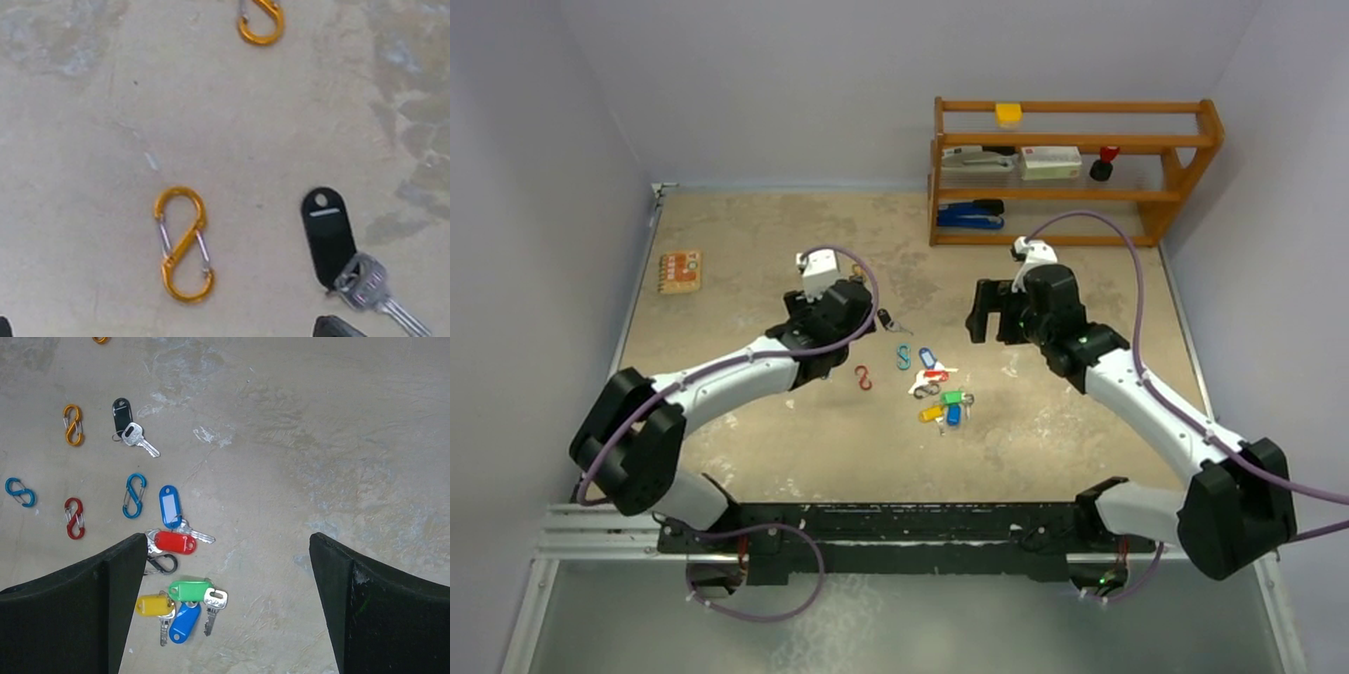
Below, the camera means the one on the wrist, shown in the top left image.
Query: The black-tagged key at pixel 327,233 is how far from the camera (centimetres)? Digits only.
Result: 27.1
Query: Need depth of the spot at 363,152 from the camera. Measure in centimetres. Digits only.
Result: 28.7
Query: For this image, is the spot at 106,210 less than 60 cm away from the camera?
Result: Yep.
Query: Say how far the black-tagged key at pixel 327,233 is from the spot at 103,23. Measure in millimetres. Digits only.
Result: 143
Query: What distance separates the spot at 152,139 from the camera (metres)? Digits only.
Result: 0.267
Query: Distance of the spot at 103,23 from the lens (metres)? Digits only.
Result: 0.277
